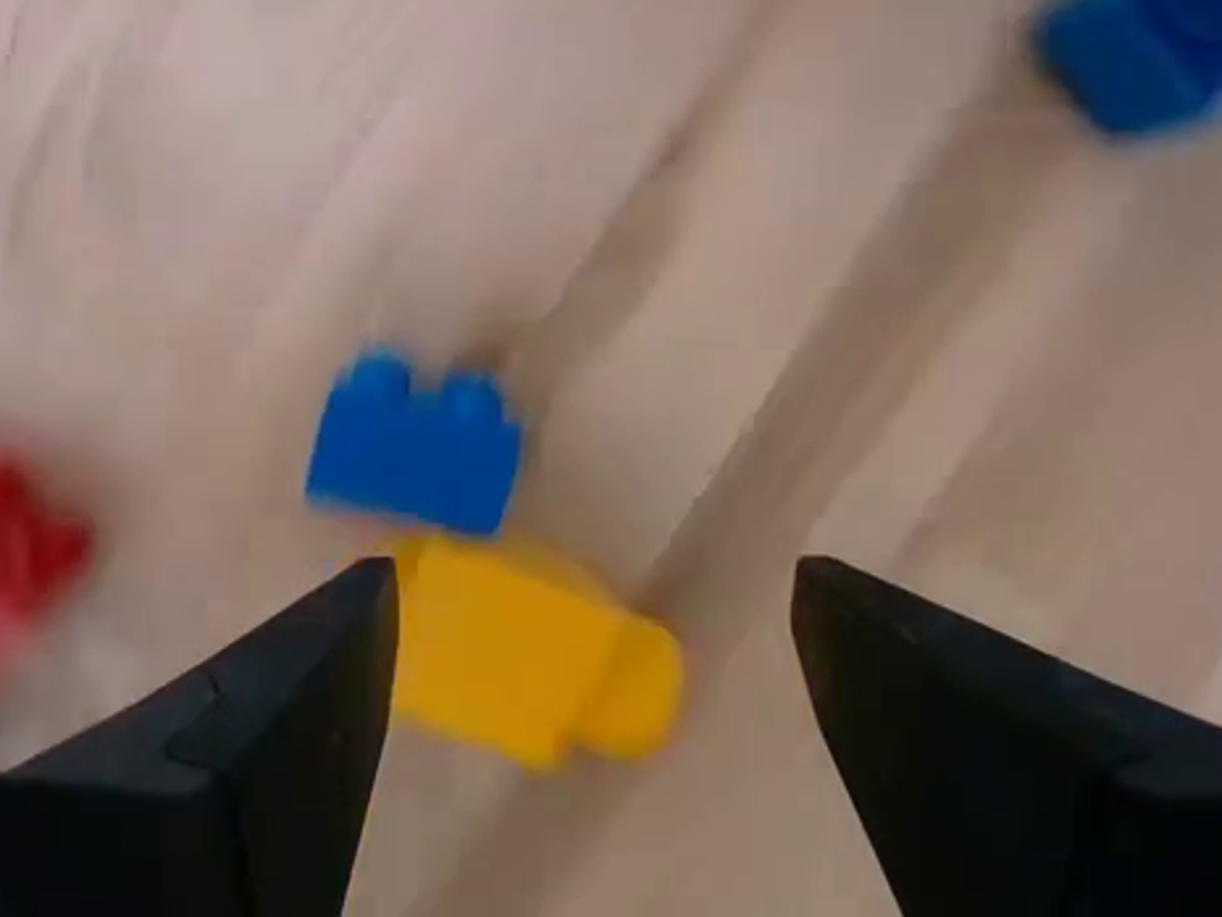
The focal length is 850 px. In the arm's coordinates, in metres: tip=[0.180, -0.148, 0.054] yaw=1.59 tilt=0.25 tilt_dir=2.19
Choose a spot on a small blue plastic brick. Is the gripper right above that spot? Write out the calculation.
Small blue plastic brick: pixel (416, 445)
Going straight down, the gripper lands at: (497, 484)
Gap right in the picture ≈ -0.019 m
Gap up in the picture ≈ 0.014 m
Picture right, in the arm's axes = (cos(yaw), sin(yaw)) = (cos(1.59), sin(1.59)) = (-0.019, 1.000)
Picture up, in the arm's axes = (-sin(yaw), cos(yaw)) = (-1.000, -0.019)
Move = gap right * picture right + gap up * picture up = -0.019 * (-0.019, 1.000) + 0.014 * (-1.000, -0.019) = (-0.014, -0.019) m
New position = tip + move = (0.180, -0.148) + (-0.014, -0.019) = (0.166, -0.167) m
Distance to move = sqrt((-0.014)^2 + (-0.019)^2) = 0.024 m
Lined up (within 0.02 m)? 0.024 >= 0.02, so no
